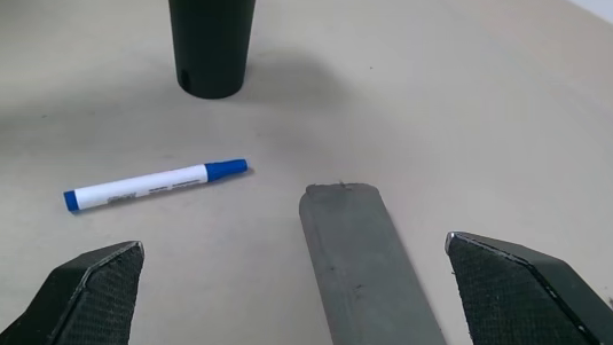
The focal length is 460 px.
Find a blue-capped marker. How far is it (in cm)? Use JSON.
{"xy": [83, 198], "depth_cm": 29.9}
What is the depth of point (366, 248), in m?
0.27
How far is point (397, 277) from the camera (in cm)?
26.1
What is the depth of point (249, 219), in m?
0.31
